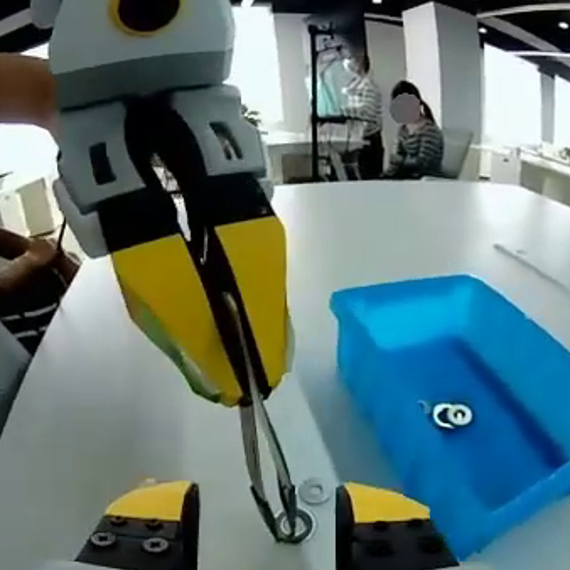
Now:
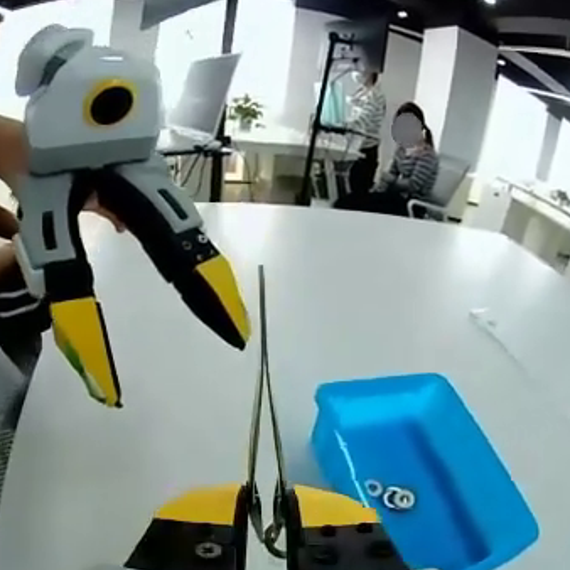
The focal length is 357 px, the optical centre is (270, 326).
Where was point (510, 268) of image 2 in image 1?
[530, 210]
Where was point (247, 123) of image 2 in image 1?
hidden
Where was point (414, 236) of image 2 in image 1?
[431, 195]
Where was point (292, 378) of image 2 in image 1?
[312, 315]
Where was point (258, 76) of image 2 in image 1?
[251, 87]
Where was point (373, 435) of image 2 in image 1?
[413, 354]
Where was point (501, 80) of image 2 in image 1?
[487, 48]
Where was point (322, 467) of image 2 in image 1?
[354, 394]
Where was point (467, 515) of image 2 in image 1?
[542, 429]
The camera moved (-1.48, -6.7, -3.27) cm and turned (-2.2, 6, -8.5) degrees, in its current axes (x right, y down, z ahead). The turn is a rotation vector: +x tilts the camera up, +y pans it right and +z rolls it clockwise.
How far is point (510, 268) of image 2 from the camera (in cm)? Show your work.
In image 1: (530, 210)
Lens distortion: too large to triangulate
Estimated depth ≈ 70.9 cm
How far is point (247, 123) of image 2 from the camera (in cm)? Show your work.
In image 1: hidden, so can't triangulate
Estimated depth ≈ 279.4 cm
